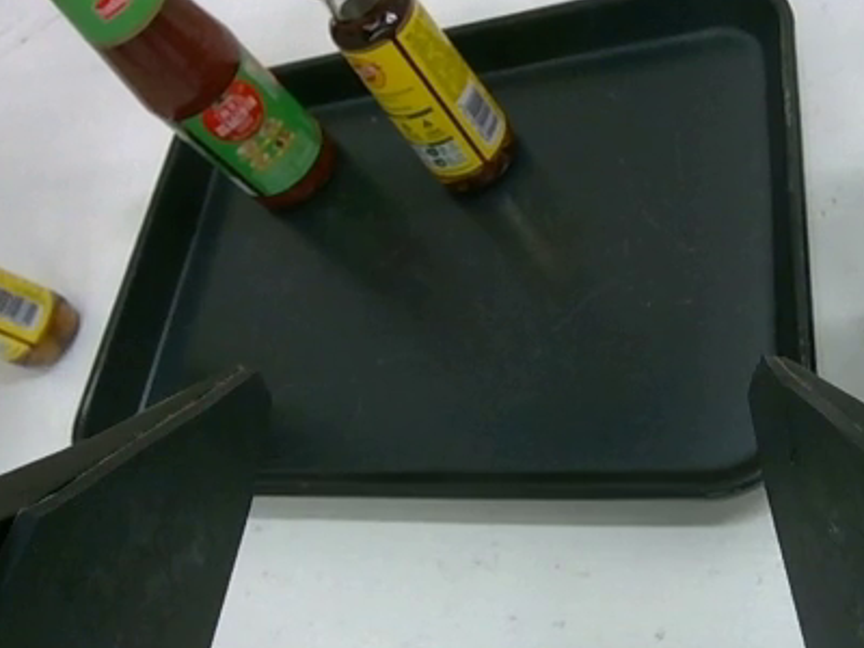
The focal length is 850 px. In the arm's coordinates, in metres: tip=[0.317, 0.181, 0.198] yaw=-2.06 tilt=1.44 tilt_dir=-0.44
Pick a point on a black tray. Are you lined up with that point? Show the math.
Black tray: pixel (558, 331)
Spot straight below the gripper: (720, 586)
Error right in the picture ≈ -0.054 m
Error up in the picture ≈ 0.106 m
Picture right, in the arm's axes = (cos(yaw), sin(yaw)) = (cos(-2.06), sin(-2.06)) = (-0.470, -0.883)
Picture up, in the arm's axes = (-sin(yaw), cos(yaw)) = (0.883, -0.470)
Move = error right · picture right + error up · picture up = -0.054 · (-0.470, -0.883) + 0.106 · (0.883, -0.470) = (0.119, -0.002) m
Target = tip + move = (0.317, 0.181) + (0.119, -0.002) = (0.436, 0.179) m
Length of the move = √(0.119² + (-0.002)²) = 0.119 m
Lined up (within 0.02 m)? 0.119 ≥ 0.02, so no
